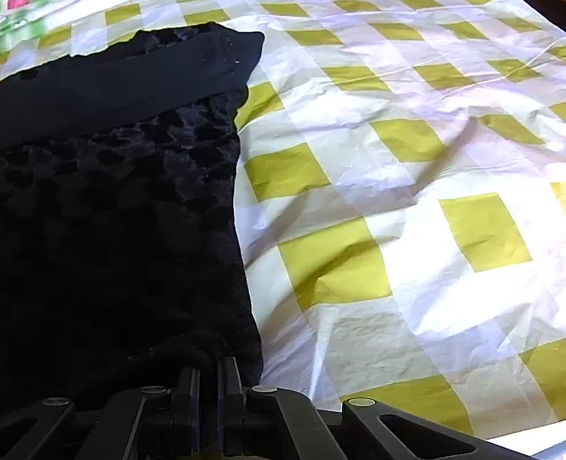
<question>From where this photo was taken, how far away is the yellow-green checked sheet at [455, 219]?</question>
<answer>10.5 in</answer>
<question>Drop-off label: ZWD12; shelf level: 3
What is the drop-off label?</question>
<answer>ZWD12</answer>
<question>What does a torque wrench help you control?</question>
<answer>It helps you control how tightly a bolt or nut is fastened.</answer>
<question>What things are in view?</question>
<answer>A black cloth, a checked sheet and dark gripper parts.</answer>
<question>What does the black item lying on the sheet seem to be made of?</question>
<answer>Soft, velvety fabric.</answer>
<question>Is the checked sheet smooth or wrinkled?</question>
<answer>The checked sheet is wrinkled.</answer>
